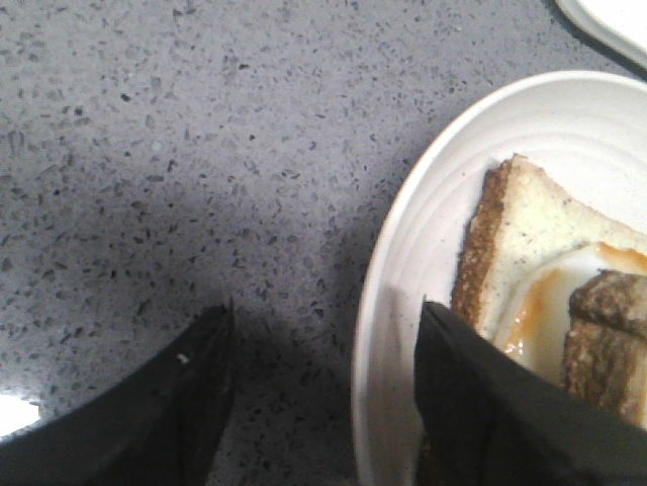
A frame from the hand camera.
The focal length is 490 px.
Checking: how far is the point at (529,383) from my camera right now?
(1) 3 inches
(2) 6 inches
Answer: 1
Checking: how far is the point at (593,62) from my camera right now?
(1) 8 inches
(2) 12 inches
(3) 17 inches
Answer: 1
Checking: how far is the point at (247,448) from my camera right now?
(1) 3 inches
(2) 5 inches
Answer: 2
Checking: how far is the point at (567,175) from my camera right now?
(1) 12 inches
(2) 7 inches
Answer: 2
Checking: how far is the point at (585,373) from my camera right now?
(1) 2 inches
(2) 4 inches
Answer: 2
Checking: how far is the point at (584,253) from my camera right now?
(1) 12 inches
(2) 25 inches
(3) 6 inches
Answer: 3
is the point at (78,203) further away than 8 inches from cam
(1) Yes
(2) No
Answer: 2
